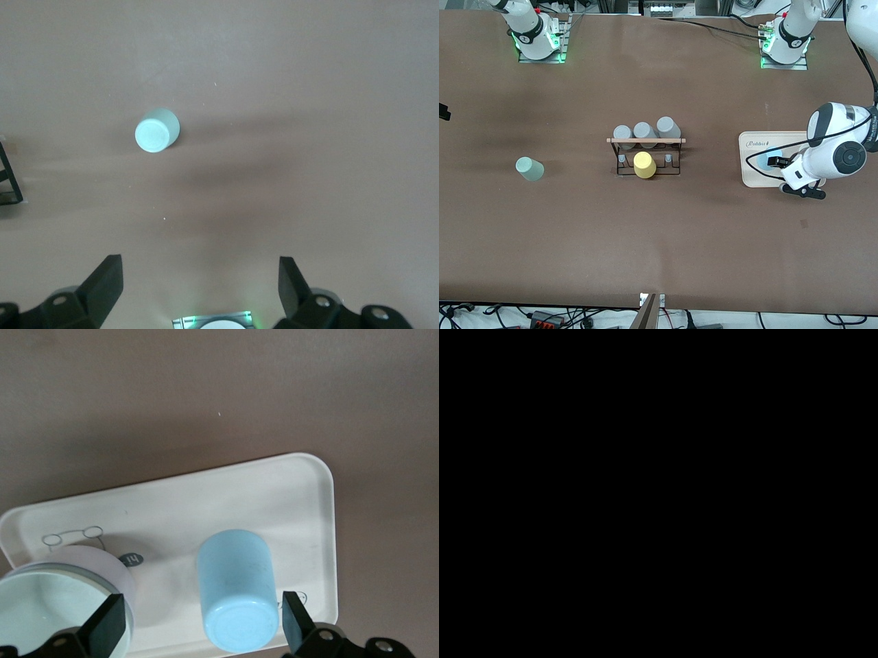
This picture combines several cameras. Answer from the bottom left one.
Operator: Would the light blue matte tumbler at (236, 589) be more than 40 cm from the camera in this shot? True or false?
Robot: false
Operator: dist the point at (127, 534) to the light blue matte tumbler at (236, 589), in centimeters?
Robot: 12.0
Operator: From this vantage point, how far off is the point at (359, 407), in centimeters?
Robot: 22.0
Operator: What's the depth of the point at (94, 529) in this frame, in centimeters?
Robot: 24.9
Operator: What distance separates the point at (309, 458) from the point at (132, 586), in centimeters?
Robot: 19.9
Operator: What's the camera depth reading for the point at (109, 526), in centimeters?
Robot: 24.9
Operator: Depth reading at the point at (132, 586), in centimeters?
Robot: 24.8
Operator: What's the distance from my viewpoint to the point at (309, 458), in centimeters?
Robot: 23.2
